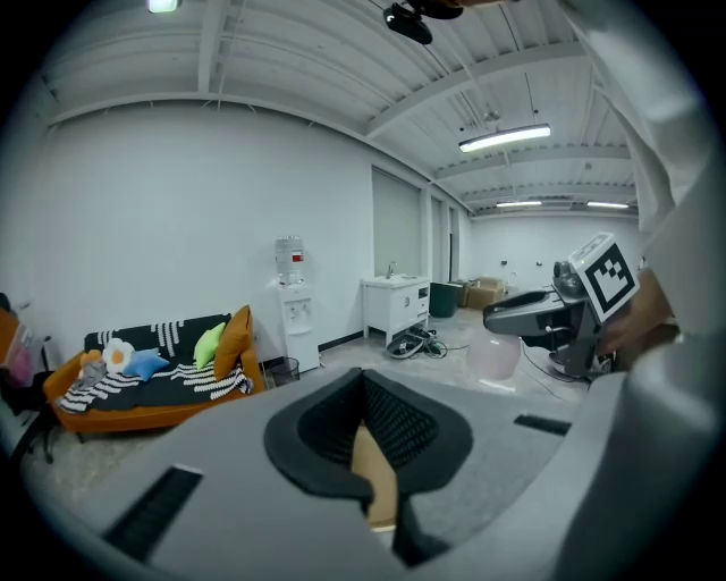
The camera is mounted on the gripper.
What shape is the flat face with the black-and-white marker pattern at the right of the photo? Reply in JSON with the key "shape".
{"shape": "square"}

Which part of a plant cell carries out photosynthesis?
the chloroplast

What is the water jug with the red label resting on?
The water jug is on top of the white water dispenser.

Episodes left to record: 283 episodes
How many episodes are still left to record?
283 episodes

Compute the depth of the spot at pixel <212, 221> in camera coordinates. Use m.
~1.14 m

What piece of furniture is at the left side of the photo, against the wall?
a sofa

